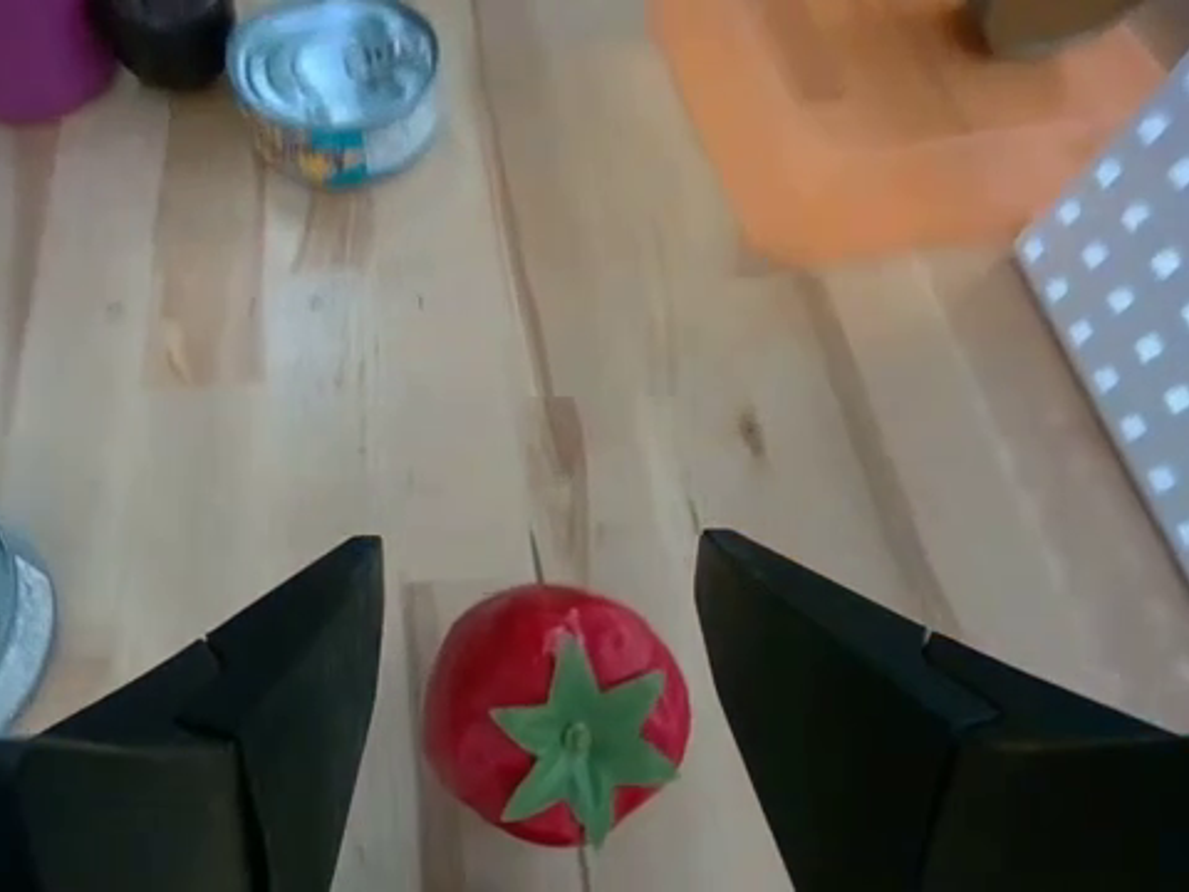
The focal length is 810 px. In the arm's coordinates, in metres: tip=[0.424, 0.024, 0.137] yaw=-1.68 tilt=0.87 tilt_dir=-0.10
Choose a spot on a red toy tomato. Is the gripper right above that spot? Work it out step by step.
Red toy tomato: at (553, 695)
Going straight down, the gripper lands at: (534, 701)
Gap right in the picture ≈ 0.005 m
Gap up in the picture ≈ 0.001 m
Picture right, in the arm's axes = (cos(yaw), sin(yaw)) = (cos(-1.68), sin(-1.68)) = (-0.109, -0.994)
Picture up, in the arm's axes = (-sin(yaw), cos(yaw)) = (0.994, -0.109)
Move = gap right * picture right + gap up * picture up = 0.005 * (-0.109, -0.994) + 0.001 * (0.994, -0.109) = (0.000, -0.005) m
Target = tip + move = (0.424, 0.024) + (0.000, -0.005) = (0.424, 0.019) m
Distance to move = sqrt(0.000^2 + (-0.005)^2) = 0.005 m
Lined up (within 0.02 m)? 0.005 < 0.02, so yes
